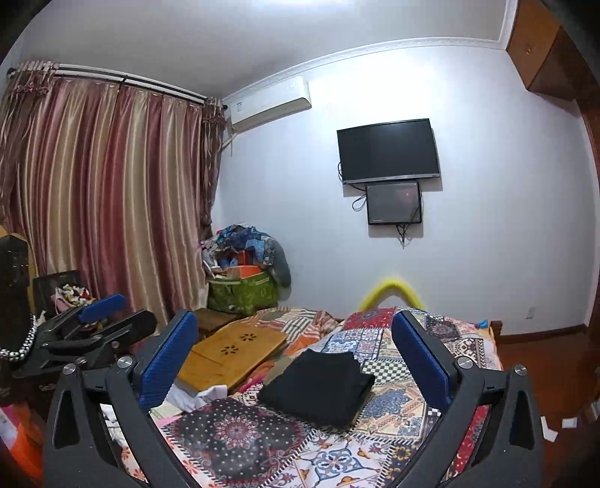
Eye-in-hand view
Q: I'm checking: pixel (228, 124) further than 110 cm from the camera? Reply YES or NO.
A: YES
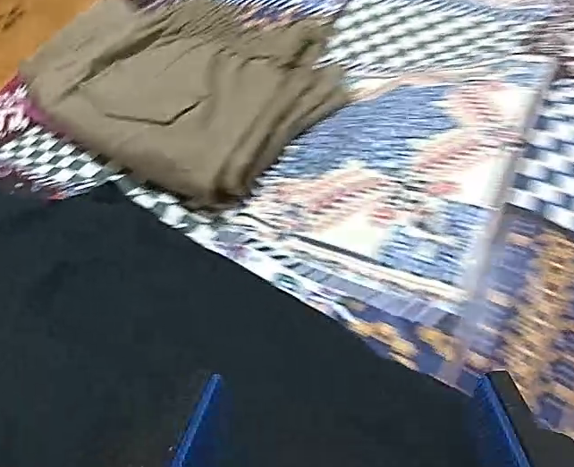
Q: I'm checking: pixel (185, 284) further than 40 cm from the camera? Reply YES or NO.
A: NO
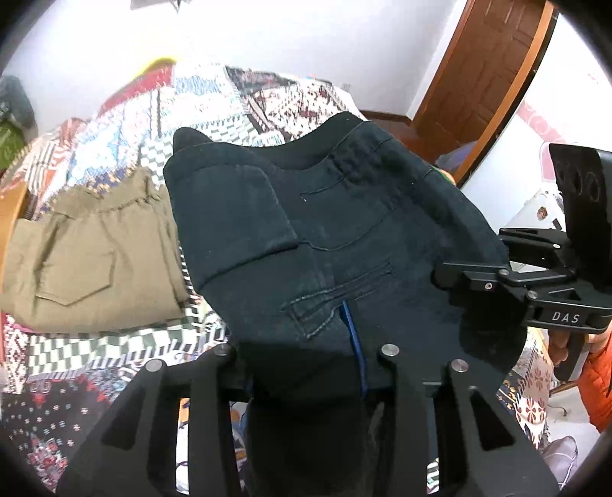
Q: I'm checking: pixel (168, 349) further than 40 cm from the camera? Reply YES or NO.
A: NO
